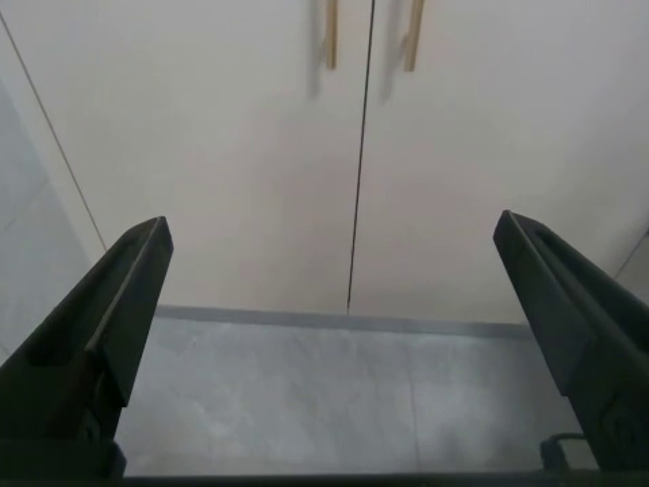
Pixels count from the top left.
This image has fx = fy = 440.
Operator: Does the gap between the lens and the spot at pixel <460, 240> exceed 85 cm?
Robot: no
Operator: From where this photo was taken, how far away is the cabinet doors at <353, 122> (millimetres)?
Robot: Roughly 511 mm.
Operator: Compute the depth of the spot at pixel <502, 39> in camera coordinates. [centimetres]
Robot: I'd say 43.9 cm.
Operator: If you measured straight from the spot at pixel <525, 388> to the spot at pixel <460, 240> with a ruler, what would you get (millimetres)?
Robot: Straight line: 344 mm.
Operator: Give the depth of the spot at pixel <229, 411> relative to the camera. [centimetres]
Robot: It's 73.7 cm away.
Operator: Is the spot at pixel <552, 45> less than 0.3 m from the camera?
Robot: no
